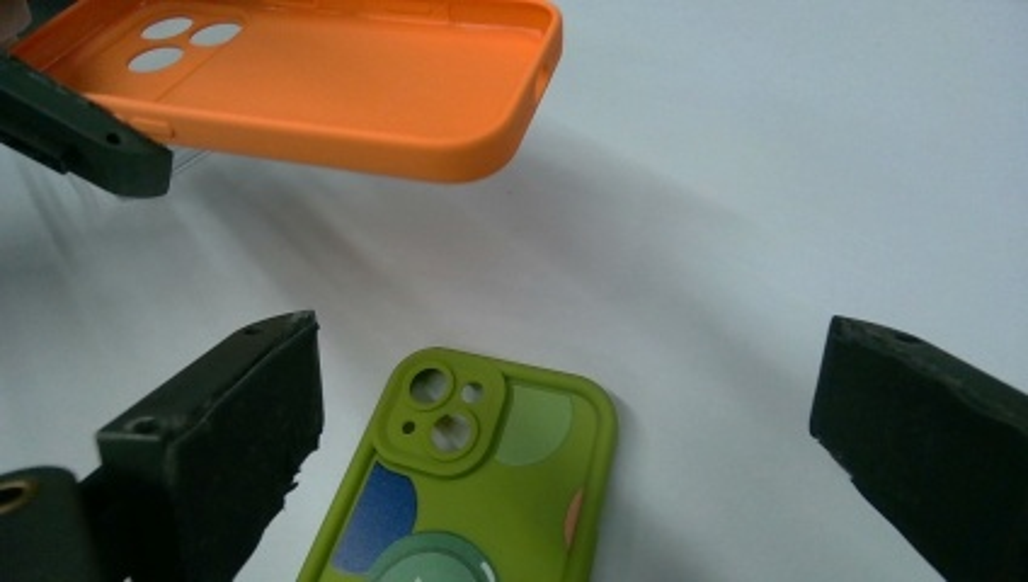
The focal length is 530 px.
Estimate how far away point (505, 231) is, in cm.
21.9
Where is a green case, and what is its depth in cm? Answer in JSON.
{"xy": [478, 498], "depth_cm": 14.8}
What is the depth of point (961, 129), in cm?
20.8
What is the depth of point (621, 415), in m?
0.166
